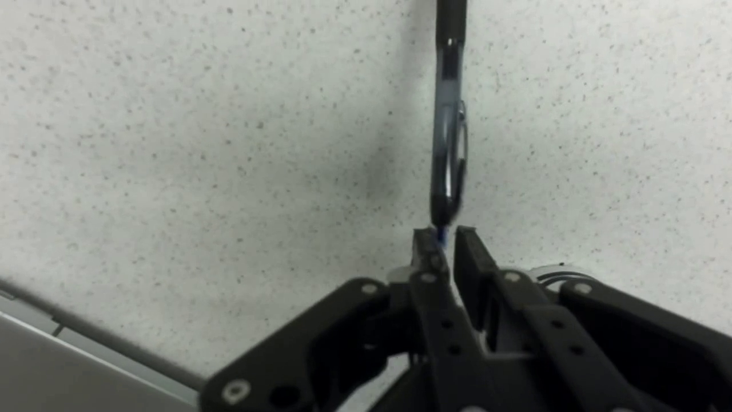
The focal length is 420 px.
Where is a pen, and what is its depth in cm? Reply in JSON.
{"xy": [449, 143], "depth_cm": 16.3}
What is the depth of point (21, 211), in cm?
19.7
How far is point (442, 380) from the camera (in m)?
0.078
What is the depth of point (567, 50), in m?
0.192
